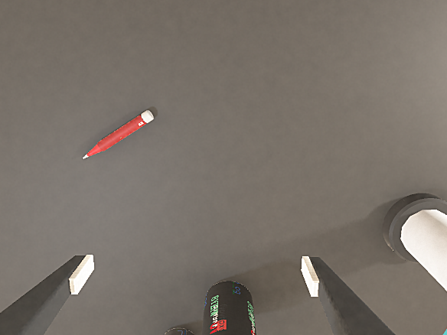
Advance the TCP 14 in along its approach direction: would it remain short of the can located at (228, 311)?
nope
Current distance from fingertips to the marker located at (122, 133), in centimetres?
I estimate 29.1 cm.
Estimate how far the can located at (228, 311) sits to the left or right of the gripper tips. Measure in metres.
0.015 m to the right.
